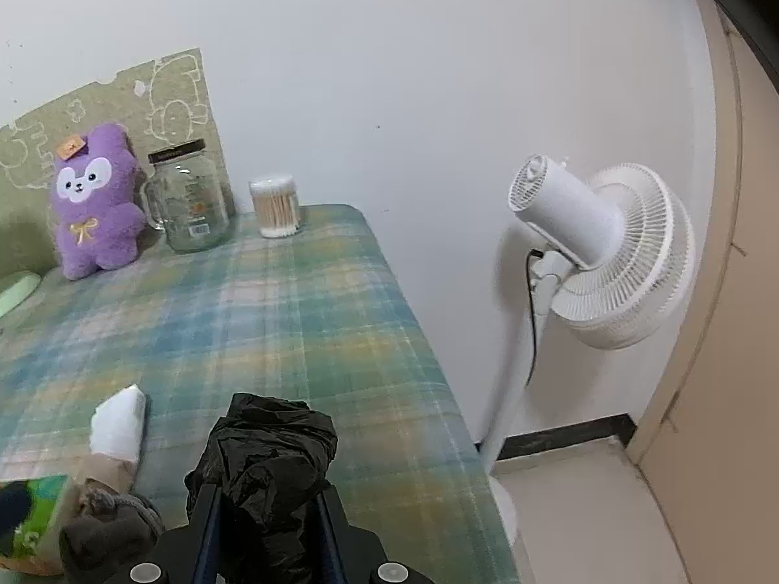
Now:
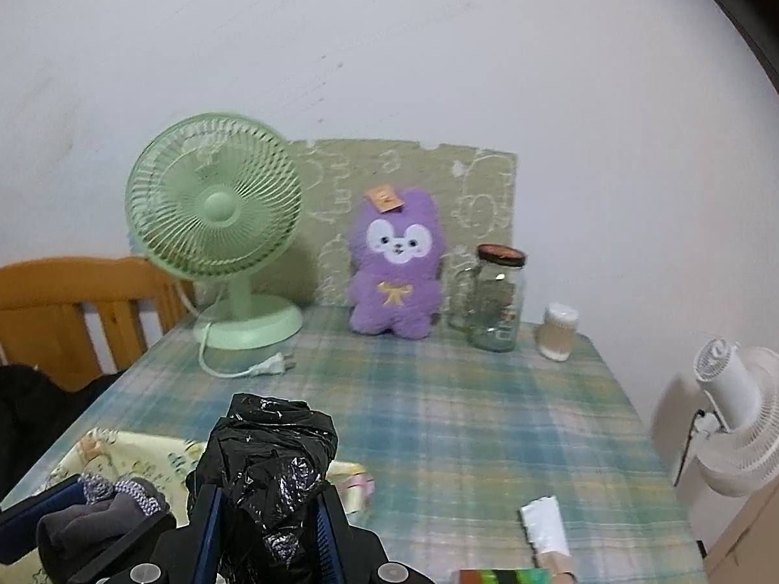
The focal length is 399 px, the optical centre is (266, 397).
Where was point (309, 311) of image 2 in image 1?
[48, 274]
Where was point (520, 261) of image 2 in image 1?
[194, 148]
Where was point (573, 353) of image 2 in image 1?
[308, 223]
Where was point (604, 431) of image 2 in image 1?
[303, 293]
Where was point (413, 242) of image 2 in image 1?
[92, 176]
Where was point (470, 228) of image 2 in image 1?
[168, 139]
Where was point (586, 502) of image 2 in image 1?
[213, 385]
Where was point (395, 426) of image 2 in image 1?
[43, 358]
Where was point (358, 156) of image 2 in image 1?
[49, 118]
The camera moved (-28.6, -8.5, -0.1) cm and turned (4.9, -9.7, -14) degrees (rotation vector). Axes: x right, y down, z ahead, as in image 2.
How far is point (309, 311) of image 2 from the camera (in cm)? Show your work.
In image 1: (48, 274)
Lens distortion: too large to triangulate
Estimated depth ≈ 65.5 cm
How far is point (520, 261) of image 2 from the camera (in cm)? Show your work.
In image 1: (194, 148)
Lens distortion: too large to triangulate
Estimated depth ≈ 42.4 cm
